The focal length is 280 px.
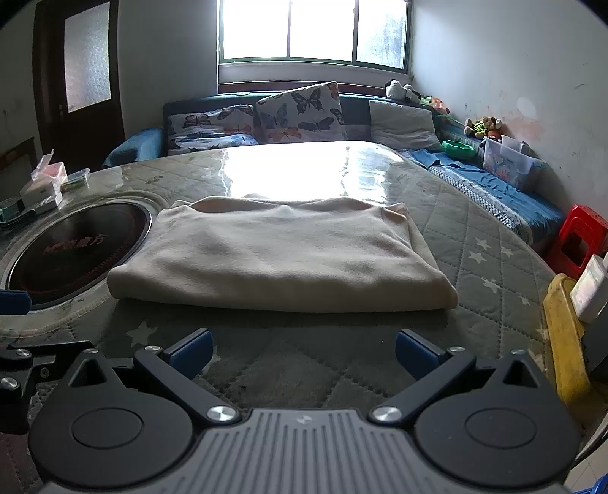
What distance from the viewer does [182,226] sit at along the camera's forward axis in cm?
25.1

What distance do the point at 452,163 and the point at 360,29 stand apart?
1.961 metres

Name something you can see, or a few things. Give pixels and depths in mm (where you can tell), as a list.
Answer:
- cream garment (281, 255): 227 mm
- sofa (182, 110): 1662 mm
- red stool (577, 239)
- round quilted worktop (475, 243): 295 mm

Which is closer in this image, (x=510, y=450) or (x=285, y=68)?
(x=510, y=450)

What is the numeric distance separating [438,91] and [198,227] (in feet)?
9.781

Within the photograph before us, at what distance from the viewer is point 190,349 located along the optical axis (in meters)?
0.104

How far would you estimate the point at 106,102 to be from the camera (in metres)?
1.615

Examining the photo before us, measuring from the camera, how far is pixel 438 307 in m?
0.199

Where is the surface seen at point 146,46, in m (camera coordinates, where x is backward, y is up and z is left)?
(-1.371, 1.598, 1.158)

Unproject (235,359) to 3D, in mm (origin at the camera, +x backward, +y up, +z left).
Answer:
(-173, -62, 45)

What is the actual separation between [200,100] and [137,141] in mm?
635

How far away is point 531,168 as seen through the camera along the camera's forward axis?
4.270 feet

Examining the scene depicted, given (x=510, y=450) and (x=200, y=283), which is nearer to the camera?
(x=510, y=450)

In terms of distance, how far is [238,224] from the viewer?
10.23 inches

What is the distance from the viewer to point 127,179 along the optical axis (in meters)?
0.444

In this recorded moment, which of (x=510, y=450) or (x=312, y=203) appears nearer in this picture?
(x=510, y=450)

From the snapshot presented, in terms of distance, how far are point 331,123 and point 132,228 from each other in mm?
1874

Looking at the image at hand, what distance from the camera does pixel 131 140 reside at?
134.6 cm
